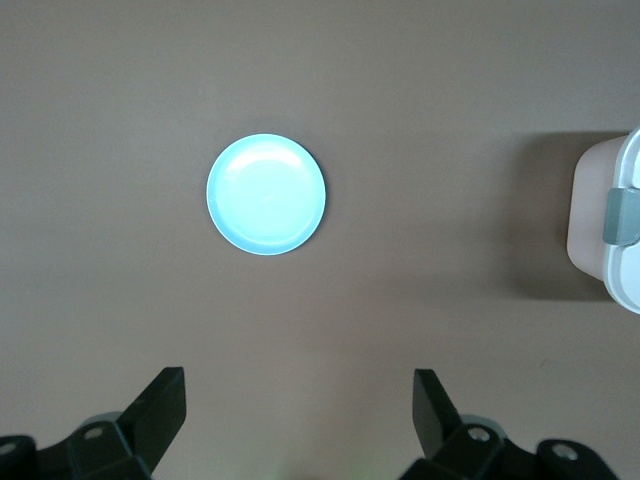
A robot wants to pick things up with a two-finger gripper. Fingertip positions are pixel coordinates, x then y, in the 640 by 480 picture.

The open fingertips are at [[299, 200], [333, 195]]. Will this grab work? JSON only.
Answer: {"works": true}

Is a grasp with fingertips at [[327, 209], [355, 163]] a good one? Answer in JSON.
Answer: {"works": false, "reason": "finger_hits_object"}

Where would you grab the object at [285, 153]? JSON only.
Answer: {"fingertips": [[279, 179], [307, 133]]}

